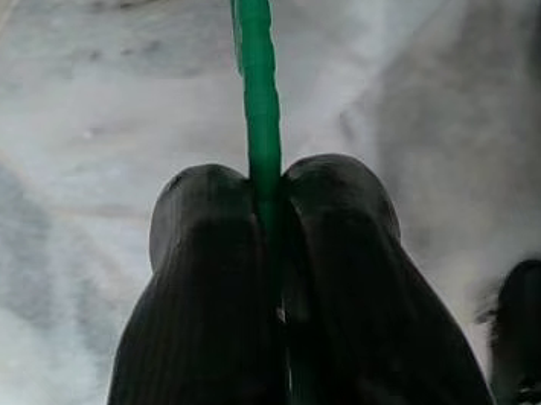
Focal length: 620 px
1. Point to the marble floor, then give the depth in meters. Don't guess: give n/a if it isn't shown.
<6, 183>, 0.582 metres
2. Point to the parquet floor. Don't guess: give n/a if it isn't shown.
n/a
